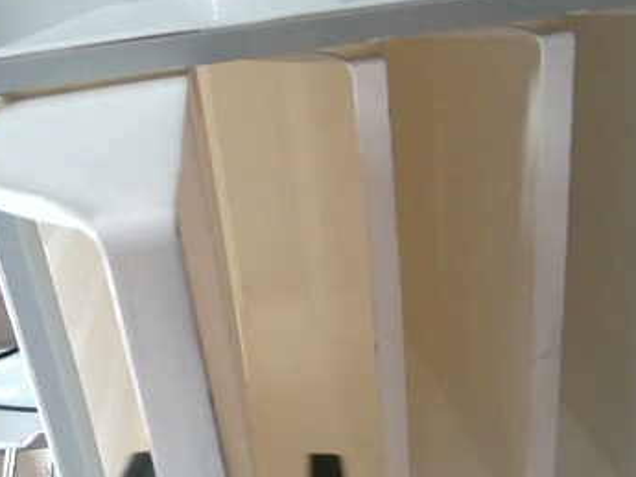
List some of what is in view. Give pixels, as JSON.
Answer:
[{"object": "drawer", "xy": [476, 258]}]

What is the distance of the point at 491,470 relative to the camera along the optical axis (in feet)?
1.192

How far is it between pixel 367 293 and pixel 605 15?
13.4cm

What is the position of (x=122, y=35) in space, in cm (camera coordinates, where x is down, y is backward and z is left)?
(-6.4, -22.4, 6.2)

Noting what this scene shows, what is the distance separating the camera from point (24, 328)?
0.814 ft

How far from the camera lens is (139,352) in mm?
122

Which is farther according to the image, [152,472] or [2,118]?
[2,118]

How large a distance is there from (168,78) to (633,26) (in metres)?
0.174

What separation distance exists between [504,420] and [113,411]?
7.03 inches

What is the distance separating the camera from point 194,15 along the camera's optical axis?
274mm

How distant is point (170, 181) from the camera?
0.427 ft

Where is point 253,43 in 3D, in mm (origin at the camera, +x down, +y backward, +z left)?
(-62, -227, 21)

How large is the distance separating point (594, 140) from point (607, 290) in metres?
0.071

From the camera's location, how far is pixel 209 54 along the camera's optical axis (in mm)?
225

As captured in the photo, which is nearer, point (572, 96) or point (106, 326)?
point (572, 96)

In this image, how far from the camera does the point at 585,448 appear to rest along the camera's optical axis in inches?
13.92

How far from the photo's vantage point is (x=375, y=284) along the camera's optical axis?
27.3 cm

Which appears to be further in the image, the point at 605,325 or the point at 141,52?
the point at 605,325
